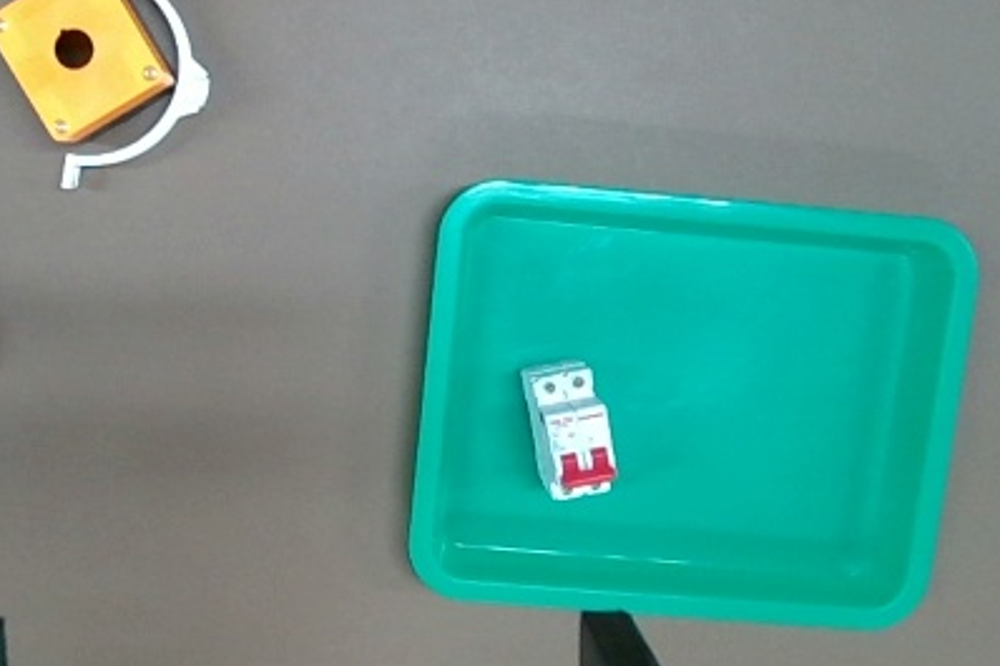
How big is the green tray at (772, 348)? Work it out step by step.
True size ≈ 32.6 cm
Opposite edges: (426, 384), (954, 432)
Size in pixels = sqrt((954 - 426)^2 + (432 - 384)^2) = 530 px
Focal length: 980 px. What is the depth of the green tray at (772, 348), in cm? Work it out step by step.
Distance = focal length * true size / size in pixels = 980 * 32.6 / 530 = 60.3 cm
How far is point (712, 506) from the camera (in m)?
0.628
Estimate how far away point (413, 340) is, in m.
0.614
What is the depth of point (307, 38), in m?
0.592
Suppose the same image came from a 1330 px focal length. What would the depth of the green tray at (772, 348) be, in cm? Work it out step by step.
Distance = focal length * true size / size in pixels = 1330 * 32.6 / 530 = 81.8 cm
